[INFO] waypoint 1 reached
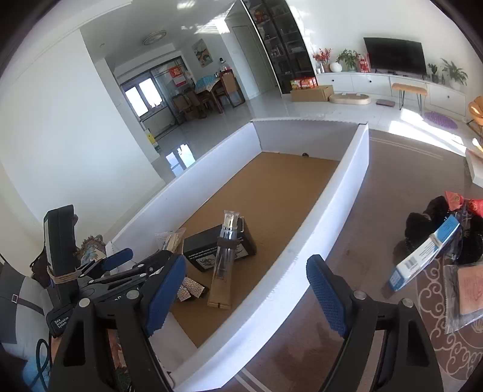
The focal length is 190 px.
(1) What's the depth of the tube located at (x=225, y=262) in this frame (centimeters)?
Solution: 24.1 centimeters
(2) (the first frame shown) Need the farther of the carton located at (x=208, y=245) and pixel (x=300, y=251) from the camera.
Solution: The carton located at (x=208, y=245)
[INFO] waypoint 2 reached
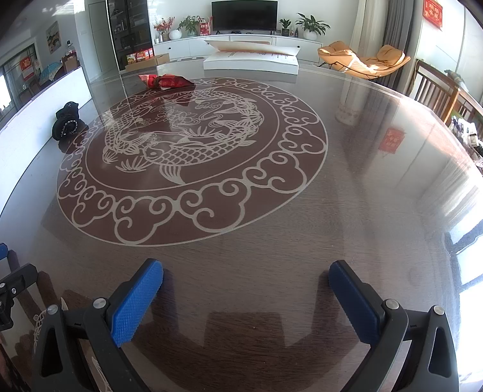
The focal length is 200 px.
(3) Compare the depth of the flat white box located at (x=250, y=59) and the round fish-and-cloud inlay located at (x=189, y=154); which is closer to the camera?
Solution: The round fish-and-cloud inlay
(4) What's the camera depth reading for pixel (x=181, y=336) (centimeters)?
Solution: 8.8 centimeters
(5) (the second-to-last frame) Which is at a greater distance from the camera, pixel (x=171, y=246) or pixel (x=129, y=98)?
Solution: Pixel (x=129, y=98)
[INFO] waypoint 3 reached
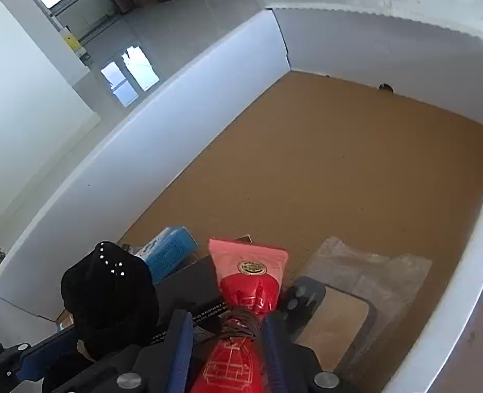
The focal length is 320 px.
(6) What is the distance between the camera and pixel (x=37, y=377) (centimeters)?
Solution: 12.6 centimeters
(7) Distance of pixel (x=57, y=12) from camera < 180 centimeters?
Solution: No
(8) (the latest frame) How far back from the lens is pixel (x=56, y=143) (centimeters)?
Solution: 164.4 centimeters
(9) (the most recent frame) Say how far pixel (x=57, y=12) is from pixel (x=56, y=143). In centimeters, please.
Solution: 365.1 centimeters
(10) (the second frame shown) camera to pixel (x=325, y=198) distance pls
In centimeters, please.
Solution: 14.8 centimeters
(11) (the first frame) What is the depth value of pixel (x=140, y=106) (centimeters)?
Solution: 391.5 centimeters
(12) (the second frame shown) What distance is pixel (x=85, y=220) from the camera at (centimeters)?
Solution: 13.6 centimeters
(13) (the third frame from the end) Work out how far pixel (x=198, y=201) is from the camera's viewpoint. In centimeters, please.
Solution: 42.6 centimeters
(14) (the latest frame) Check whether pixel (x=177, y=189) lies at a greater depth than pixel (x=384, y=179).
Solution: Yes
